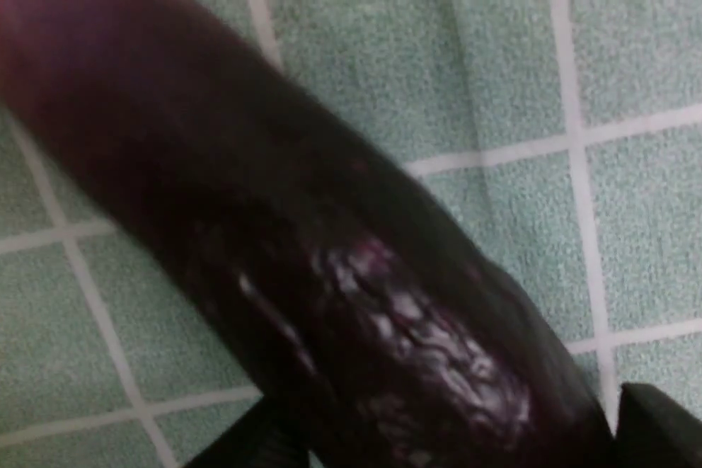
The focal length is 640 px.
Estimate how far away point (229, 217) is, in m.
0.083
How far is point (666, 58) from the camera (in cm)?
9.7
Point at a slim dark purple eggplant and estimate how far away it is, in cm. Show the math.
Location: (382, 330)
Edges: (211, 325), (393, 163)
Apparent span = sqrt((393 - 211)^2 + (325 - 163)^2) = 244 px
True span: about 3.4 cm
Depth = focal length * true span / apparent span = 640 * 3.4 / 244 = 8.9 cm
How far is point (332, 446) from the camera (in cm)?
8.7
